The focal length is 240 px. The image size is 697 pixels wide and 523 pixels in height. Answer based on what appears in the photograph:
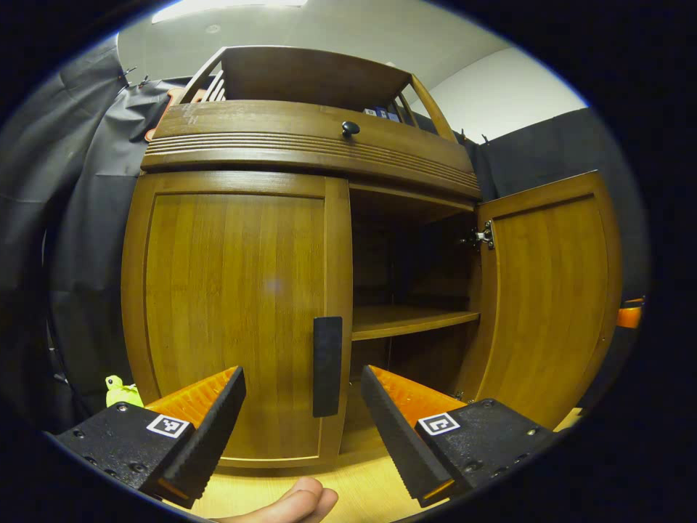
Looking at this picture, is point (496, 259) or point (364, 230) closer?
point (496, 259)

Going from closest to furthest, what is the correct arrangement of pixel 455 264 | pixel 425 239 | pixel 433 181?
pixel 433 181 → pixel 455 264 → pixel 425 239

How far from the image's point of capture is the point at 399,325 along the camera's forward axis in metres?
0.29

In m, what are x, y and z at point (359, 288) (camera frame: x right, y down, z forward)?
(0.030, 0.081, 0.630)

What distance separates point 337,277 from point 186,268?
16.0 centimetres

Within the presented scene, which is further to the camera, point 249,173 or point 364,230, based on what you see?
point 364,230

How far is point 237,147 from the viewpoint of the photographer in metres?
0.22

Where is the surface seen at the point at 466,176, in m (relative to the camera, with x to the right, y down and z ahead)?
(0.224, -0.172, 0.362)

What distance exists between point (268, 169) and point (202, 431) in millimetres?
276

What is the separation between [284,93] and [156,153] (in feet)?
1.81

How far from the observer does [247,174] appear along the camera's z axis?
0.731ft

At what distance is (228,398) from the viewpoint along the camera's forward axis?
9.4cm

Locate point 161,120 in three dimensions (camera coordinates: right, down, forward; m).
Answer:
(-0.242, -0.233, 0.184)

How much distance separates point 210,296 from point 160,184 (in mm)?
156

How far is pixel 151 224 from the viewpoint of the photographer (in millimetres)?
176

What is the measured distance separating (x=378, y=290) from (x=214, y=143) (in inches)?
22.14

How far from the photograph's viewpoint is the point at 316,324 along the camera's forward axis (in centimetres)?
20.8

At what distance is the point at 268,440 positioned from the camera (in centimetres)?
19.9

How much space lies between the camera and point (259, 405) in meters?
0.20

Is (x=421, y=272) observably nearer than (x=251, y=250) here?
No

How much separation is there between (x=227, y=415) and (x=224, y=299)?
14.3 cm

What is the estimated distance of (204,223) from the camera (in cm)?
20.1

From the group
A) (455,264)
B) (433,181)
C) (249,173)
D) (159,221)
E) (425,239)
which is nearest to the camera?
(159,221)
